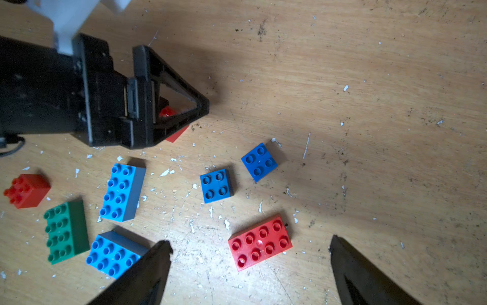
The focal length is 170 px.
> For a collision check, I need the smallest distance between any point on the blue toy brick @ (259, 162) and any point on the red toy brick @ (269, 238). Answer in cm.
Approx. 3.8 centimetres.
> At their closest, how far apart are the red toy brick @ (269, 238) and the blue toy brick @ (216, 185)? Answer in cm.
Approx. 3.6 centimetres.
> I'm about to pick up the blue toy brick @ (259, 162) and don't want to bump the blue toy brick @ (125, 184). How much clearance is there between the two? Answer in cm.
Approx. 13.1 centimetres.
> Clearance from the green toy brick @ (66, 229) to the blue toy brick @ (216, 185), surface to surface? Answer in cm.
Approx. 16.7 centimetres.
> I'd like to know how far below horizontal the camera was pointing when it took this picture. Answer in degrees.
Approx. 77°.
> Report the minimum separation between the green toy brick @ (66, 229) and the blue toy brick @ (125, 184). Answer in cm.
Approx. 3.9 centimetres.
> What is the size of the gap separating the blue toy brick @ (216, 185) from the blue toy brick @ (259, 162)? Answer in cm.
Approx. 2.1 centimetres.
